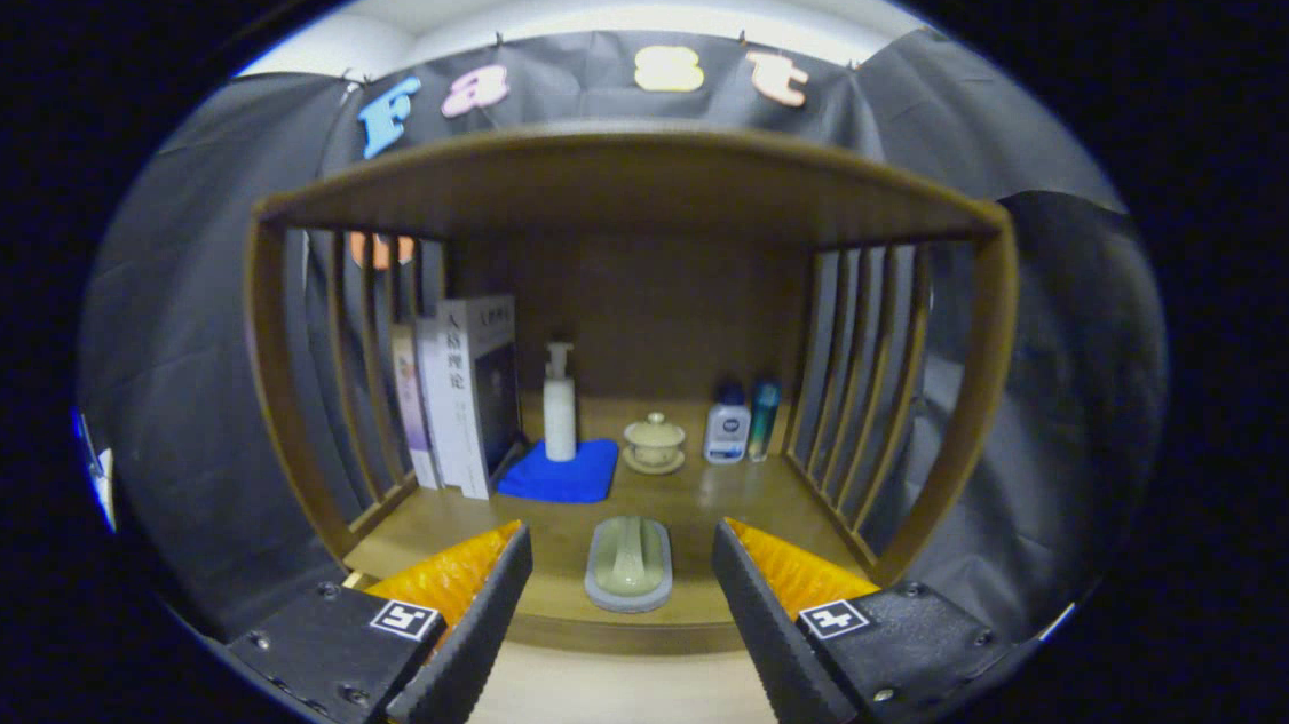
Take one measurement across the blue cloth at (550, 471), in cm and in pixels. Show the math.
Real span: about 13.9 cm
Opposite edges: (508, 471), (613, 471)
Span in the image = 613 - 508 = 105 px
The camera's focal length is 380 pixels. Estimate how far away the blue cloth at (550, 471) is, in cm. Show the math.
Distance from the camera = focal length * real span / span in the image = 380 * 13.9 / 105 = 50.3 cm
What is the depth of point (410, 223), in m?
0.322
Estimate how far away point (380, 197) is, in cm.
21.6
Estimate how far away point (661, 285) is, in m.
0.501
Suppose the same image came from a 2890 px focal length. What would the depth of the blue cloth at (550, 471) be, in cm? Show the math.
Distance from the camera = focal length * real span / span in the image = 2890 * 13.9 / 105 = 382.6 cm
